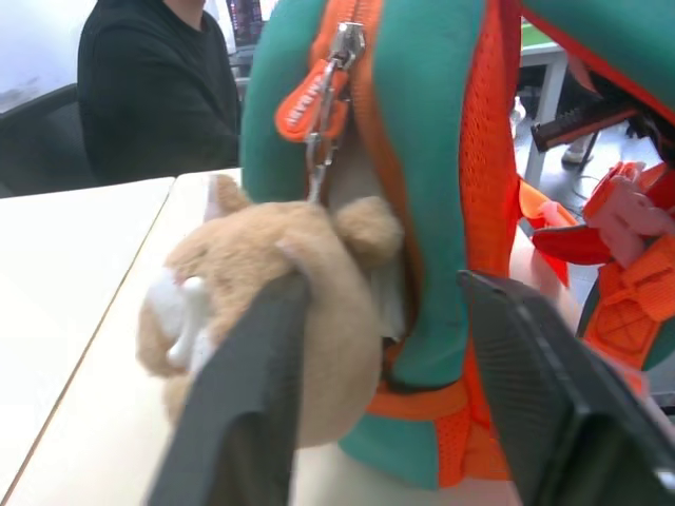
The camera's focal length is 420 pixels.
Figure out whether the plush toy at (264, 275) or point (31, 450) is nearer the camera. The plush toy at (264, 275).
